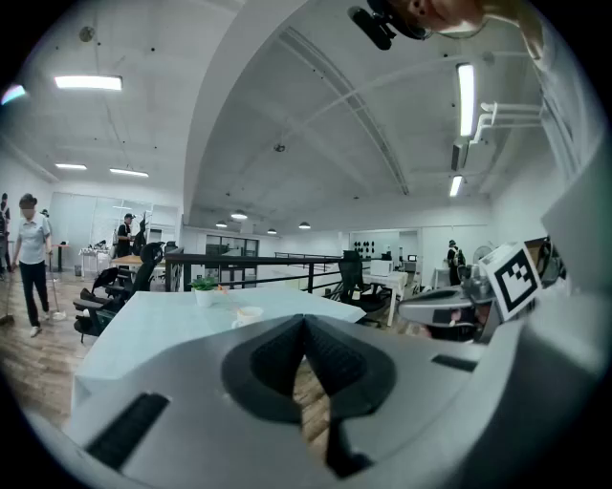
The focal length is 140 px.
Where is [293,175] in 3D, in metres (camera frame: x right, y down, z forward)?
(-0.386, -2.120, 4.129)

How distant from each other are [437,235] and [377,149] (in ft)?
12.026

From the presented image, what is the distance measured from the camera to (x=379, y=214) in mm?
5284

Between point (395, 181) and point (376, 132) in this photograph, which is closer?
point (376, 132)

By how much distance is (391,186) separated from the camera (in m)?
4.491

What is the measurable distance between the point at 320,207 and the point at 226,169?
405.3 centimetres

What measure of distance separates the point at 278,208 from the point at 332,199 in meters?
2.584

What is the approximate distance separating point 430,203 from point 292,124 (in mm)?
5153

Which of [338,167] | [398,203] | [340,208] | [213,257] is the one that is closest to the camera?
[213,257]

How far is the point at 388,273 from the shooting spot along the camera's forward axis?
2.061m

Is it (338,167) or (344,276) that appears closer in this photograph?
(344,276)

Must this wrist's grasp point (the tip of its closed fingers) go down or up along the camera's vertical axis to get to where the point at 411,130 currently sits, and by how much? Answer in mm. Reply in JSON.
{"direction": "up", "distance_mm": 2247}

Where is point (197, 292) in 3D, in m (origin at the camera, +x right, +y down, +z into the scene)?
(-0.565, 0.253, 0.627)

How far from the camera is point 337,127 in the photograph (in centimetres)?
233.1

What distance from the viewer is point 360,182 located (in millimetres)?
4475

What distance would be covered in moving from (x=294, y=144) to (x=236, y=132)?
4.146ft

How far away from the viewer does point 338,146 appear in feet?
9.468

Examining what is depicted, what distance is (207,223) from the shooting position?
5.525 m

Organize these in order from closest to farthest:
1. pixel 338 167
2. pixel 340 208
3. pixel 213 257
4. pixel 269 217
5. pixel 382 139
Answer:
1. pixel 213 257
2. pixel 382 139
3. pixel 338 167
4. pixel 340 208
5. pixel 269 217

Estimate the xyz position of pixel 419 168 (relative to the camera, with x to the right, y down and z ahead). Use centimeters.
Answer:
(311.4, -209.0, 306.9)

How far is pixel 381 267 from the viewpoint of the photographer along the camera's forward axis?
2.131m

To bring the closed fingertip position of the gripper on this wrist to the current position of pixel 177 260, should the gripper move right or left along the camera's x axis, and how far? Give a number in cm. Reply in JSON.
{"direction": "left", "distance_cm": 94.4}

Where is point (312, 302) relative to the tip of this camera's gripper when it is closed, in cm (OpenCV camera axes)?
(3.6, 34.2, 82.8)

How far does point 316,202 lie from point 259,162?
3307mm

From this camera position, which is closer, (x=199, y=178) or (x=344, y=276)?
(x=344, y=276)

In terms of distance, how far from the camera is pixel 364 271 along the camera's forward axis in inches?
92.84

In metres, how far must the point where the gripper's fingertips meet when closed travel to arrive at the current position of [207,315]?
0.713
